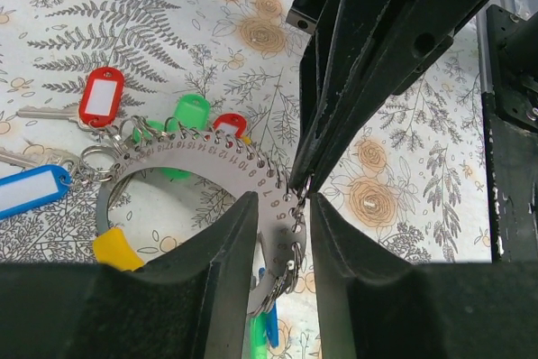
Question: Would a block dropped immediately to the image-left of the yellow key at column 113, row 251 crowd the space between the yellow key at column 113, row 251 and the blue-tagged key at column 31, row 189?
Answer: Yes

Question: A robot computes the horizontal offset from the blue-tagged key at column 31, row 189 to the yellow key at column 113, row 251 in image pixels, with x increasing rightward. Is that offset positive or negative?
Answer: Positive

